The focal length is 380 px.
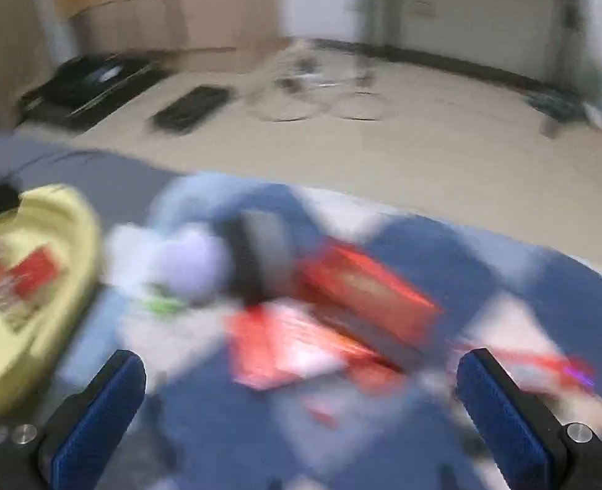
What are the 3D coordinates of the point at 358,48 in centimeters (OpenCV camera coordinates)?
(29.1, -99.6, 176.0)

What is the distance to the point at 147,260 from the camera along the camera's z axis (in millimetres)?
330

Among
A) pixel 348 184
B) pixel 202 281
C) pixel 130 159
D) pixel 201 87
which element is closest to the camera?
pixel 202 281

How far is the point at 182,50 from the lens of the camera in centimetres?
169.1

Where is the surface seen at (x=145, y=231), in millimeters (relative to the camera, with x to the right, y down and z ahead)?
(-151, -13, 353)

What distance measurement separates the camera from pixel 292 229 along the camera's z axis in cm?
33.2

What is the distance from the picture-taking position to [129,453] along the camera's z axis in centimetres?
22.1

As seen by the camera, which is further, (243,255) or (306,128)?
(306,128)

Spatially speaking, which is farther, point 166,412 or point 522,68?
point 522,68

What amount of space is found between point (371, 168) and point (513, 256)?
2.897ft

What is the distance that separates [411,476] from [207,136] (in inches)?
51.43

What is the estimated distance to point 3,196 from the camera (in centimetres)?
13.1

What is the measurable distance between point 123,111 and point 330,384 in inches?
67.02

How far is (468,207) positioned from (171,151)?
98.8 centimetres

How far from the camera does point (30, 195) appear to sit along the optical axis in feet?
1.202

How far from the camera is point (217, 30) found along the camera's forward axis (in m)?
1.553

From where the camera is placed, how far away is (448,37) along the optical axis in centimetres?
151.5

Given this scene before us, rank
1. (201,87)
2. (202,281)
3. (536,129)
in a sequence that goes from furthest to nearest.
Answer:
(201,87) → (536,129) → (202,281)

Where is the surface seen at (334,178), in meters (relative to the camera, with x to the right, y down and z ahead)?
(0.097, -0.192, 1.109)

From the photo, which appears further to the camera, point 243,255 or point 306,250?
point 306,250

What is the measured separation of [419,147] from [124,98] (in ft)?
4.439

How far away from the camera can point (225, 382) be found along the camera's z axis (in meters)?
0.252

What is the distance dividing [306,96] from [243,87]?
312 mm
